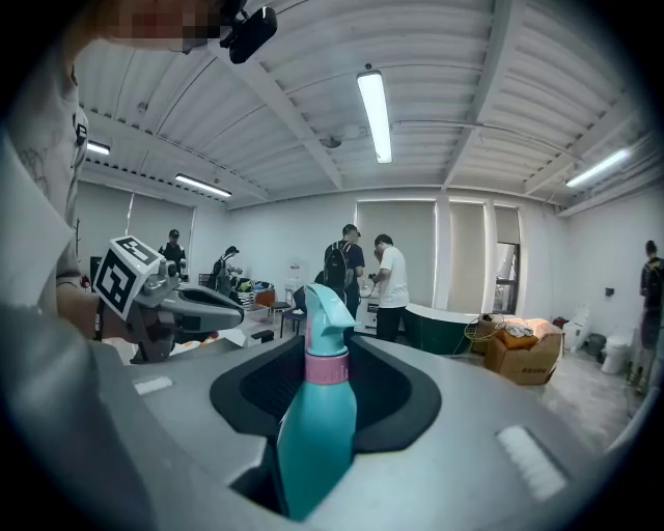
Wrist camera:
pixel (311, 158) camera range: 221 centimeters
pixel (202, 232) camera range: 370 centimeters
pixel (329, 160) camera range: 219 centimeters
